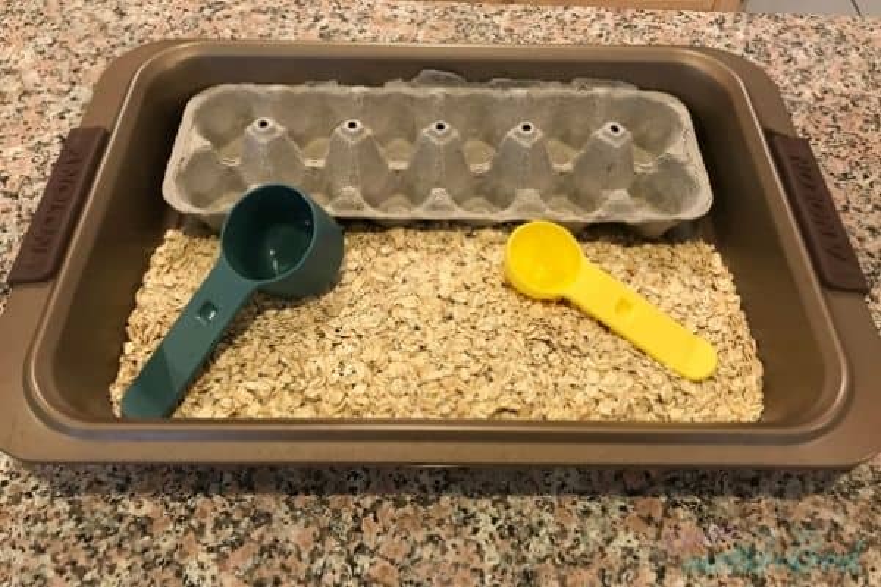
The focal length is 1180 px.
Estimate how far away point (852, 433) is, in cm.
51.6
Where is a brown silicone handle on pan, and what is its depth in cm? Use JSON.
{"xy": [817, 214], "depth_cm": 58.4}
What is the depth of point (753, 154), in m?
0.614
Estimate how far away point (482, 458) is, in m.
0.510
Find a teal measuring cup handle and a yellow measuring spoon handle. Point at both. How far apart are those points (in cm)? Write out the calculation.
Teal measuring cup handle: pixel (187, 345), depth ≈ 56.6 cm
Yellow measuring spoon handle: pixel (640, 323), depth ≈ 58.4 cm
Difference across the image ≈ 22.1 cm
Depth difference = 58.4 - 56.6 = 1.8 cm
Straight-line distance = √(difference across the image² + depth difference²) = √(22.1² + 1.8²) = 22.2 cm
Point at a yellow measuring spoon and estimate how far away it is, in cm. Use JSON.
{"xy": [601, 297], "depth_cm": 59.1}
